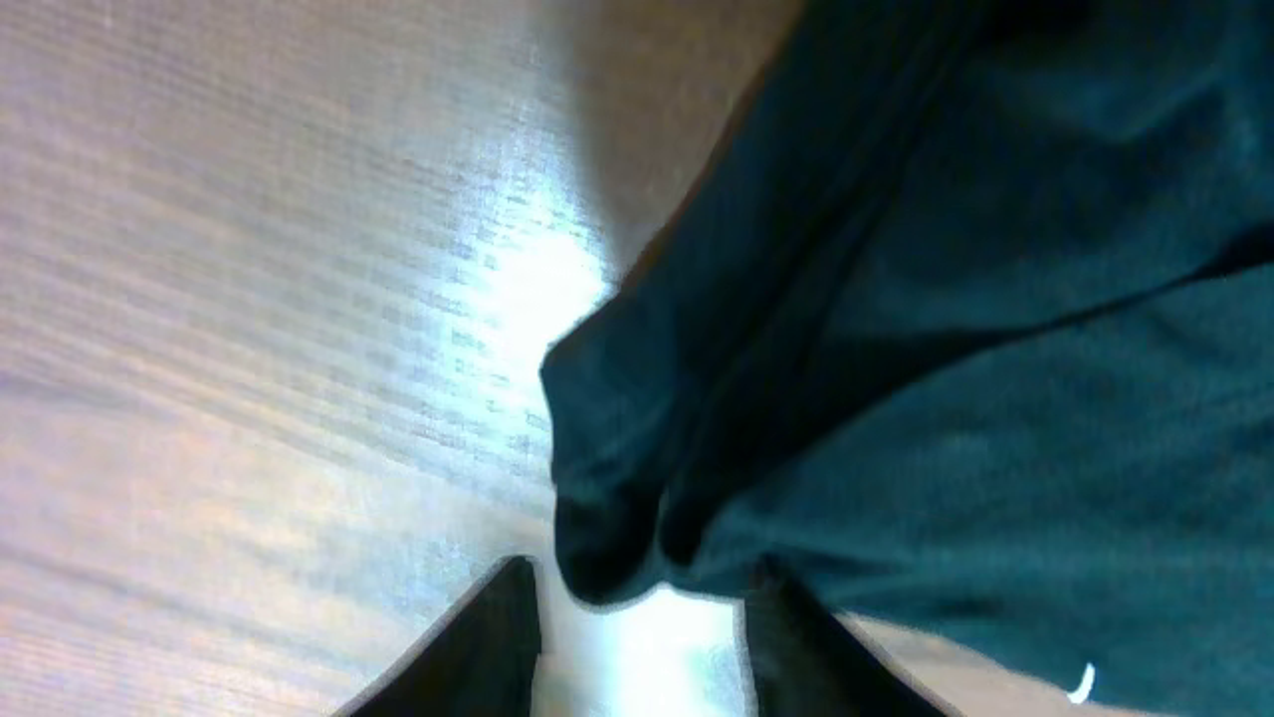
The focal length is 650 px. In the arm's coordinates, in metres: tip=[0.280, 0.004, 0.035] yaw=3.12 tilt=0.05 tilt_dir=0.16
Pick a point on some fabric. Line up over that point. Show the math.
Fabric: at (912, 391)
Where the gripper would land: (647, 434)
Error right in the picture ≈ 0.050 m
Error up in the picture ≈ 0.014 m
Picture right, in the arm's axes = (cos(yaw), sin(yaw)) = (cos(3.12), sin(3.12)) = (-1.000, 0.022)
Picture up, in the arm's axes = (-sin(yaw), cos(yaw)) = (-0.022, -1.000)
Move = error right × picture right + error up × picture up = 0.050 × (-1.000, 0.022) + 0.014 × (-0.022, -1.000) = (-0.050, -0.013) m
Goal = tip + move = (0.280, 0.004) + (-0.050, -0.013) = (0.230, -0.009) m
Distance to move = √((-0.050)² + (-0.013)²) = 0.052 m
Lined up already (within 0.02 m)? 0.052 ≥ 0.02, so no
